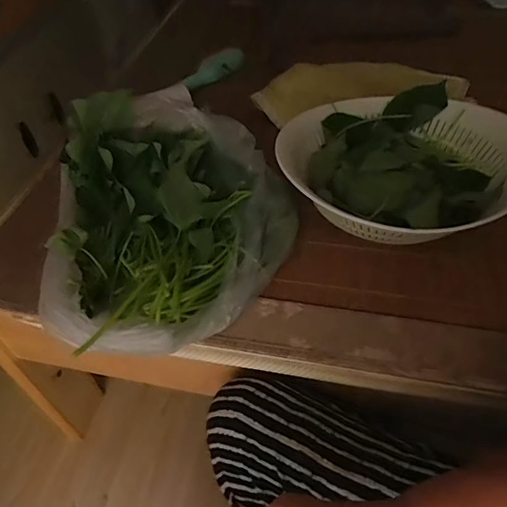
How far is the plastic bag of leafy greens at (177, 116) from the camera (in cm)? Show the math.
Endpoints: (172, 85), (170, 353)
Physical span ≈ 28.1 cm
Span in pixels = √((172 - 170)² + (353 - 85)²) = 268 px
Focal length ≈ 450 px
Depth = focal length × physical span / span in pixels = 450 × 28.1 / 268 = 47.2 cm
